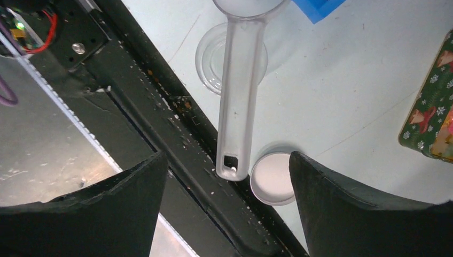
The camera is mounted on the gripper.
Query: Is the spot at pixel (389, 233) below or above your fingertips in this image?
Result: Below
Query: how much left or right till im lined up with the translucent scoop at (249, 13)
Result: Right 1.5 centimetres
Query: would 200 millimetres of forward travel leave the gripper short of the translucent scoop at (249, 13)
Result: No
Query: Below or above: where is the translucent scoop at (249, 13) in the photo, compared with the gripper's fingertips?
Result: Above
